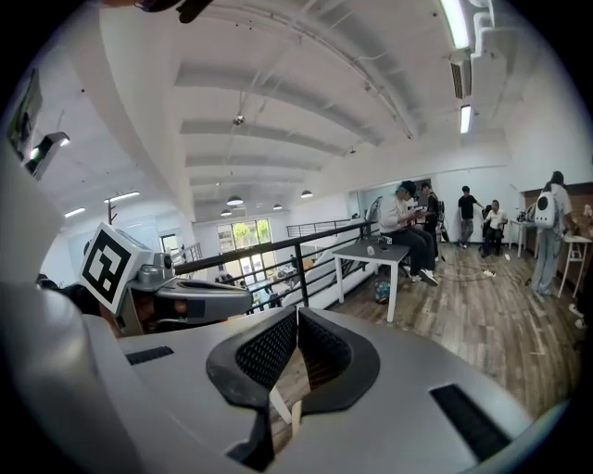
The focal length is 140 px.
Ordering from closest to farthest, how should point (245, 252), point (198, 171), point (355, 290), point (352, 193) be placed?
point (245, 252) < point (355, 290) < point (198, 171) < point (352, 193)

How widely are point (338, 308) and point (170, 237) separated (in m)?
6.459

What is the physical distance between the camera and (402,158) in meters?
3.335

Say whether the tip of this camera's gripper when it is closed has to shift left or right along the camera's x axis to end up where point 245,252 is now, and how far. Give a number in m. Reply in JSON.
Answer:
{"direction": "left", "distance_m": 0.474}

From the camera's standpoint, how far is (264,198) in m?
5.998

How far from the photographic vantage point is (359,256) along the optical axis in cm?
142.3

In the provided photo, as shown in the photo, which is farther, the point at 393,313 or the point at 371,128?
the point at 371,128

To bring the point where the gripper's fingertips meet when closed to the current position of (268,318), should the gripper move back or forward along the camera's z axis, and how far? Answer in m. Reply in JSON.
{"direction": "back", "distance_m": 0.022}

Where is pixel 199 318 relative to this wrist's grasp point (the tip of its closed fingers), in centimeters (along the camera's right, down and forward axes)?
(-8.5, 2.0, -0.4)

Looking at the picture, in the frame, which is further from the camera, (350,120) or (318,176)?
(318,176)

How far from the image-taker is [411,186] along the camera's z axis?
1.363 metres

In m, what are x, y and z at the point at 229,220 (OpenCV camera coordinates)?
(-3.174, -0.823, 5.891)

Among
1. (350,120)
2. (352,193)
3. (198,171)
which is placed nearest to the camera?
(350,120)

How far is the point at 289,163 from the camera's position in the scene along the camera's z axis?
180.40 inches

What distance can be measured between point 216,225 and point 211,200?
1188 millimetres

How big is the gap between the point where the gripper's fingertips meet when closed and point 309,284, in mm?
1666

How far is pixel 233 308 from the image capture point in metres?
0.125

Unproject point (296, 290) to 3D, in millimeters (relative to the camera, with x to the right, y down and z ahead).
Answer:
(-39, 584, 1529)

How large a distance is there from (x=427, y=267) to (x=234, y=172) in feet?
18.082

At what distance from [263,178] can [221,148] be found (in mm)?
2245

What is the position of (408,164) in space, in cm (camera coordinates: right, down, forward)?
(325.9, -224.5, 326.0)

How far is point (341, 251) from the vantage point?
5.686 feet

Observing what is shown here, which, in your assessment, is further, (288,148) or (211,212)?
(211,212)

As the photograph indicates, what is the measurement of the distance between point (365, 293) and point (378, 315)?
0.521 metres

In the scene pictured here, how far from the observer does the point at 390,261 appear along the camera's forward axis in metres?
1.138

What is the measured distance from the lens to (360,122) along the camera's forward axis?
2783mm

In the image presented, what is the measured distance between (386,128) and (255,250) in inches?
179.71
